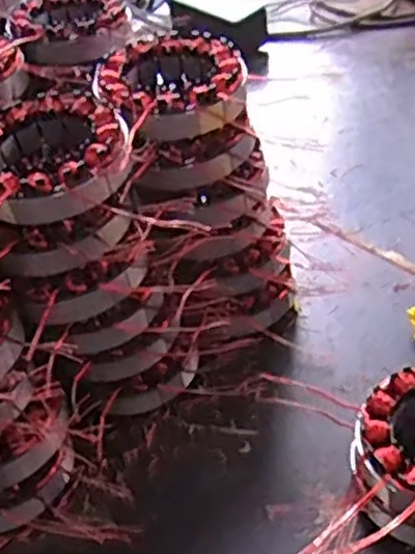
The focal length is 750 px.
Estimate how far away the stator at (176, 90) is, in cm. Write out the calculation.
Opposite edges: (94, 84), (246, 84)
True size ≈ 8.9 cm
Apparent size = 246 − 94 = 152 px
Distance from the camera = focal length × true size / apparent size = 750 × 8.9 / 152 = 43.9 cm
